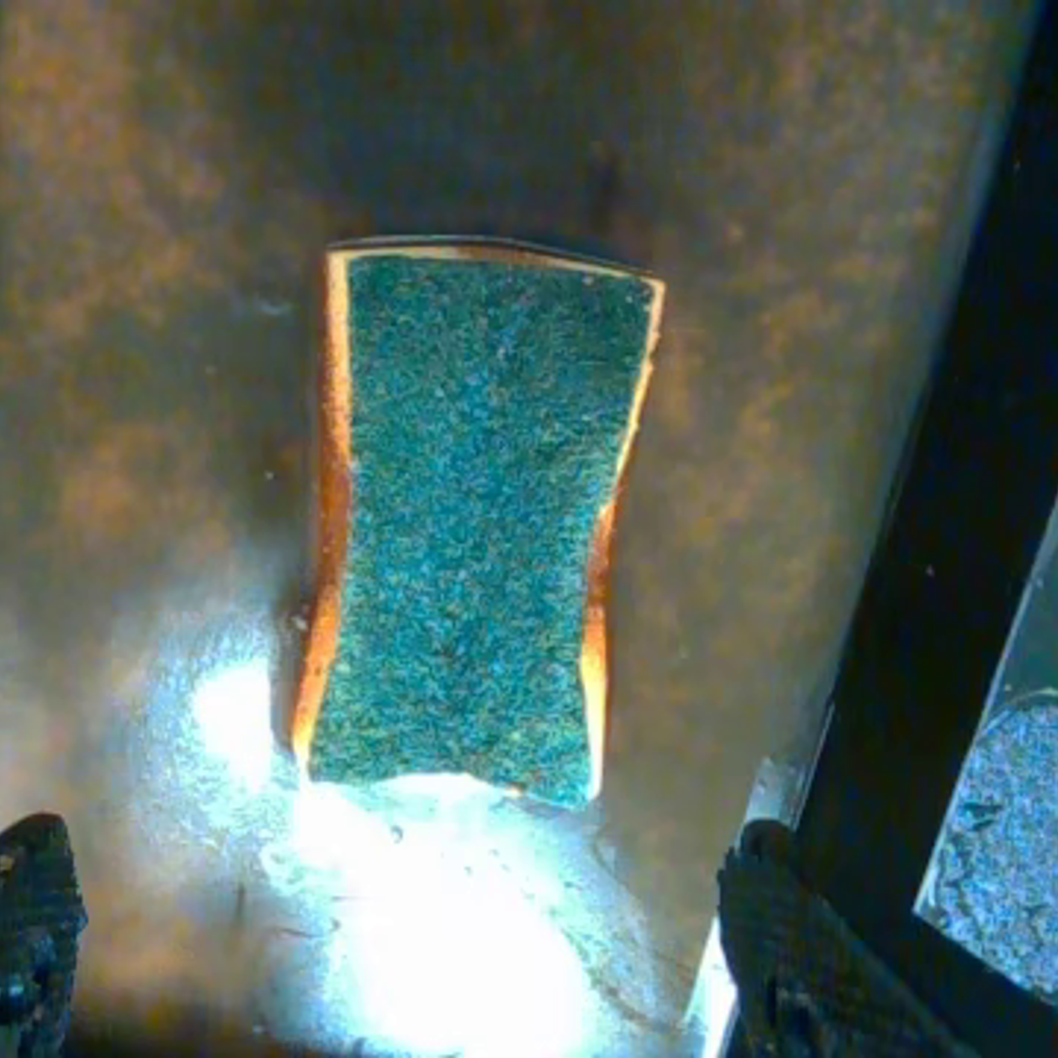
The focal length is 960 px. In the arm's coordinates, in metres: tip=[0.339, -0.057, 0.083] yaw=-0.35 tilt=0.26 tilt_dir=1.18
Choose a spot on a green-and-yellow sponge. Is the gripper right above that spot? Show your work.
Green-and-yellow sponge: pixel (465, 515)
Spot straight below the gripper: (391, 666)
Gap right in the picture ≈ 0.011 m
Gap up in the picture ≈ 0.025 m
Picture right, in the arm's axes = (cos(yaw), sin(yaw)) = (cos(-0.35), sin(-0.35)) = (0.939, -0.343)
Picture up, in the arm's axes = (-sin(yaw), cos(yaw)) = (0.343, 0.939)
Move = gap right * picture right + gap up * picture up = 0.011 * (0.939, -0.343) + 0.025 * (0.343, 0.939) = (0.019, 0.020) m
New position = tip + move = (0.339, -0.057) + (0.019, 0.020) = (0.358, -0.037) m
Length of the move = sqrt(0.019^2 + 0.020^2) = 0.028 m
Lined up (within 0.02 m)? 0.028 >= 0.02, so no
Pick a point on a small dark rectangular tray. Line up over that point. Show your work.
Small dark rectangular tray: pixel (104, 442)
Spot straight below the gripper: (391, 666)
Gap right in the picture ≈ -0.053 m
Gap up in the picture ≈ 0.033 m
Picture right, in the arm's axes = (cos(yaw), sin(yaw)) = (cos(-0.35), sin(-0.35)) = (0.939, -0.343)
Picture up, in the arm's axes = (-sin(yaw), cos(yaw)) = (0.343, 0.939)
Move = gap right * picture right + gap up * picture up = -0.053 * (0.939, -0.343) + 0.033 * (0.343, 0.939) = (-0.038, 0.049) m
New position = tip + move = (0.339, -0.057) + (-0.038, 0.049) = (0.301, -0.008) m
Length of the move = sqrt((-0.038)^2 + 0.049^2) = 0.062 m
Lined up before moving (within 0.02 m)? 0.062 >= 0.02, so no
